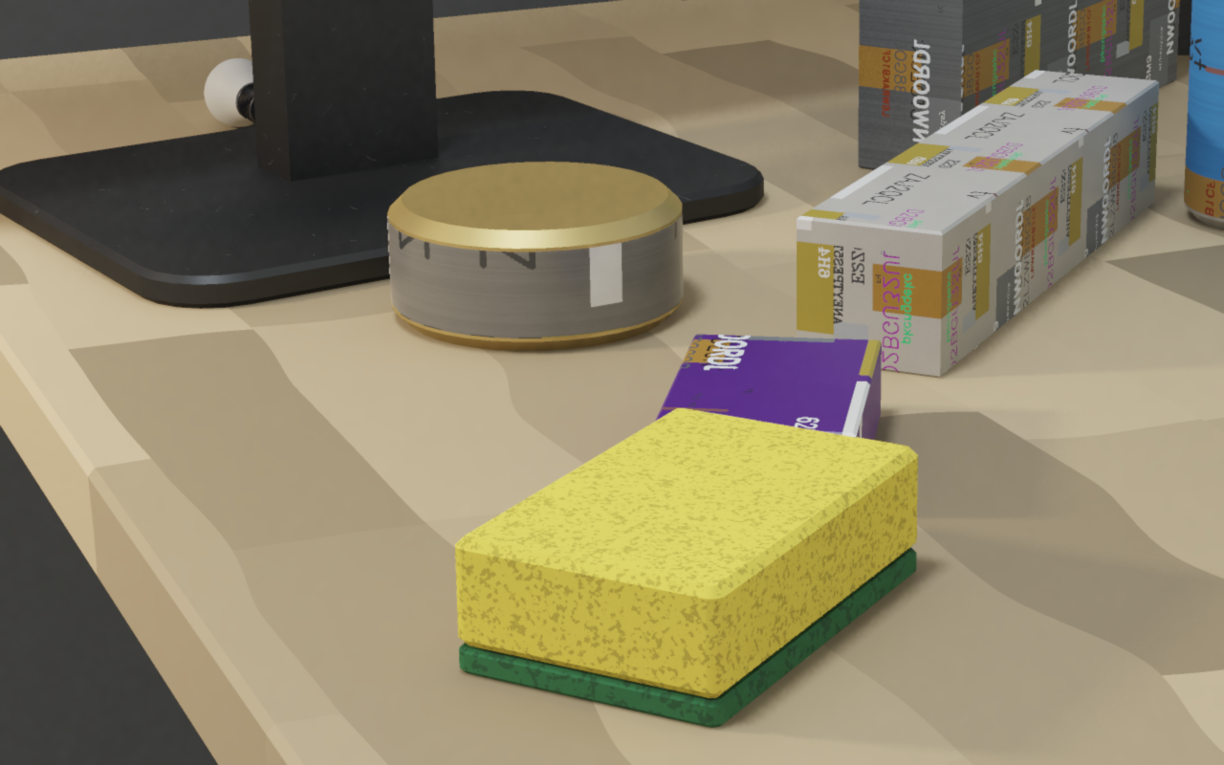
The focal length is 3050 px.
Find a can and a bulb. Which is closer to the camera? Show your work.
Can: at (535, 255), depth ≈ 84.1 cm
Bulb: at (231, 93), depth ≈ 109.8 cm
Comparison: 84.1 < 109.8
Closer: can
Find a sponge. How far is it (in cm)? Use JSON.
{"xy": [688, 564], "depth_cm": 61.8}
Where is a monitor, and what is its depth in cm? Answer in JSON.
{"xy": [326, 163], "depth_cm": 100.4}
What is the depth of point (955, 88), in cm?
101.2
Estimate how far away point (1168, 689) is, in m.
0.629
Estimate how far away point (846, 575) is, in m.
0.658
